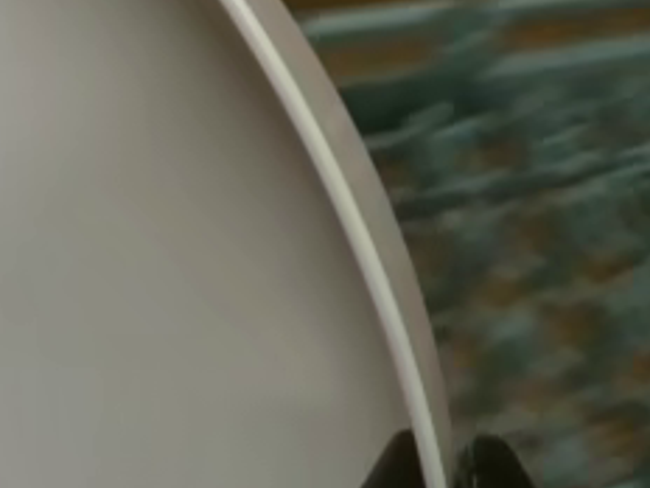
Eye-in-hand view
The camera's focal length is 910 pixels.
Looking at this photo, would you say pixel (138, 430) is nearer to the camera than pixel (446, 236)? yes
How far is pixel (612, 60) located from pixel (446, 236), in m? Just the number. 0.132
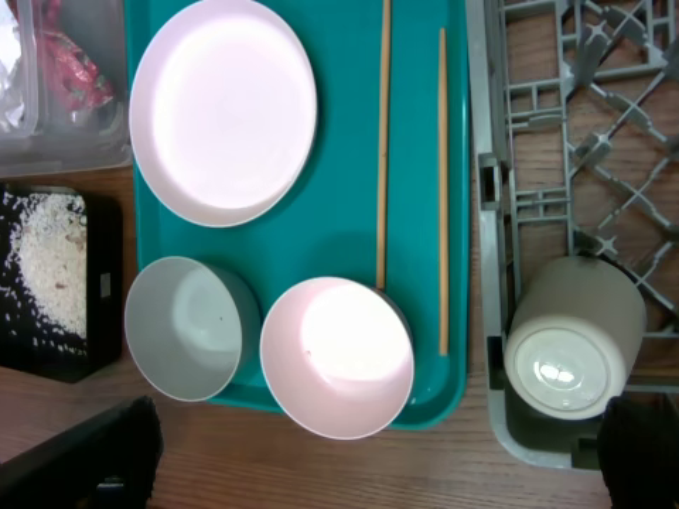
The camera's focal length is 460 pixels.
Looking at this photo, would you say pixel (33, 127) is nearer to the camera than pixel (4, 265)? yes
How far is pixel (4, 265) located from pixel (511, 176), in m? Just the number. 0.541
